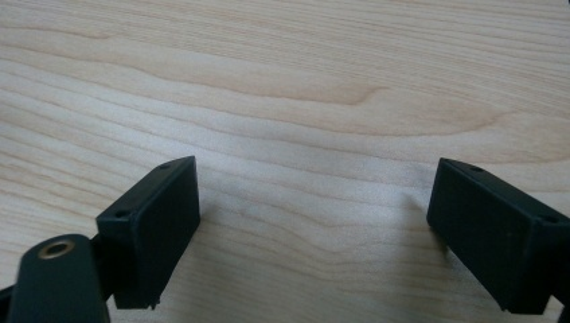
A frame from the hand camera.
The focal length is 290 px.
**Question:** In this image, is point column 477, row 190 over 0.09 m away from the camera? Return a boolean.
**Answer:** false

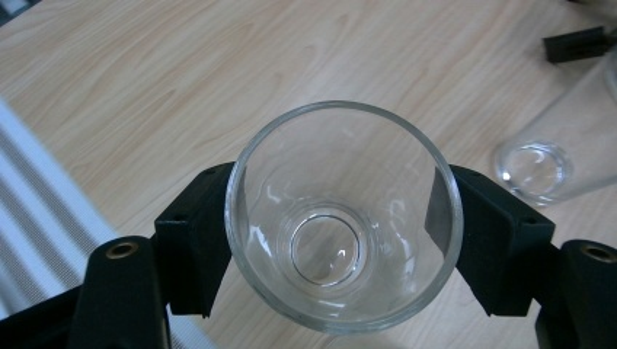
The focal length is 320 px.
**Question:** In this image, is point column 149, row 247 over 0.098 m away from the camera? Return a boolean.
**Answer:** false

